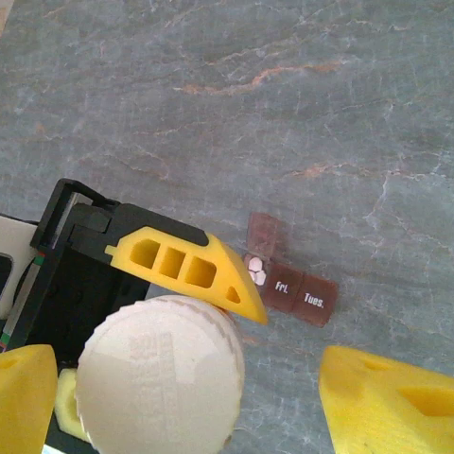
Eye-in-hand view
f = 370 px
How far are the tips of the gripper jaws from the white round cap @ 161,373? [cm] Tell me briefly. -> The gap from the gripper tips to the white round cap @ 161,373 is around 1.0 centimetres.
